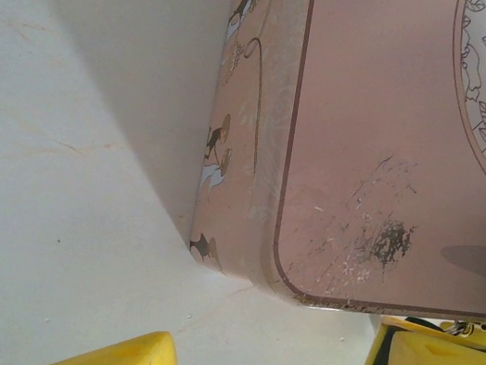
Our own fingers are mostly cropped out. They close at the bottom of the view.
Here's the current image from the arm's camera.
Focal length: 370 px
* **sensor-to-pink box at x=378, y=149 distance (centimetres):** 11.2
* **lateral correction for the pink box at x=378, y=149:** right
